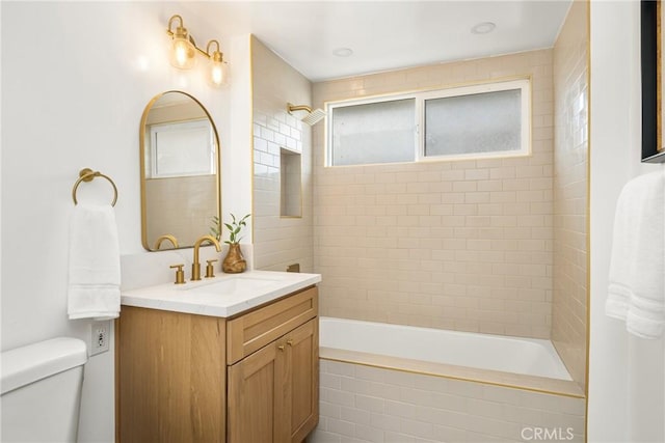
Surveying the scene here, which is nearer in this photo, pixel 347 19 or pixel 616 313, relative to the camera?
pixel 616 313

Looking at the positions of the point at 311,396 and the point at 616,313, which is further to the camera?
the point at 311,396

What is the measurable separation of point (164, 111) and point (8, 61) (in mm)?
691

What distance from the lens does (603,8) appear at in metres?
1.62

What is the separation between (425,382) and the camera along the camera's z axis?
1.95 metres

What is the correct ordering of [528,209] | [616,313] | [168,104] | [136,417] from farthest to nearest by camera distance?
[528,209] > [168,104] > [136,417] > [616,313]

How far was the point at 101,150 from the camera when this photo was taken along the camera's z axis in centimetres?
158

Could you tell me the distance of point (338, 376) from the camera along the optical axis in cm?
209

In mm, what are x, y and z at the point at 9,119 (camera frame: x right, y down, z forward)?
(-1091, -344, 1247)

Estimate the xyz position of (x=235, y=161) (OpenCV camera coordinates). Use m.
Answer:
(-0.63, -0.39, 2.40)

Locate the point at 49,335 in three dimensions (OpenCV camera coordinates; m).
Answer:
(-1.04, 0.42, 1.36)

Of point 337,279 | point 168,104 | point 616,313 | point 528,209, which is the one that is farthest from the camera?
point 337,279

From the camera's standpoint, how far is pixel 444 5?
79.7 inches

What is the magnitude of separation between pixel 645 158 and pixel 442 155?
158 centimetres

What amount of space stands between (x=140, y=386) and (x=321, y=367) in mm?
946

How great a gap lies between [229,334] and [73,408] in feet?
1.73

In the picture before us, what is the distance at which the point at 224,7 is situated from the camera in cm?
205

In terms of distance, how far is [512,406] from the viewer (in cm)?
181

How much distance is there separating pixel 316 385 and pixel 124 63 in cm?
190

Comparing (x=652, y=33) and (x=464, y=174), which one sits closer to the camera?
(x=652, y=33)

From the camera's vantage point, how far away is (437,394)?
1.93 meters

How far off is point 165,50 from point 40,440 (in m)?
1.75

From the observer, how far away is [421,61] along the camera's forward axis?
280 cm
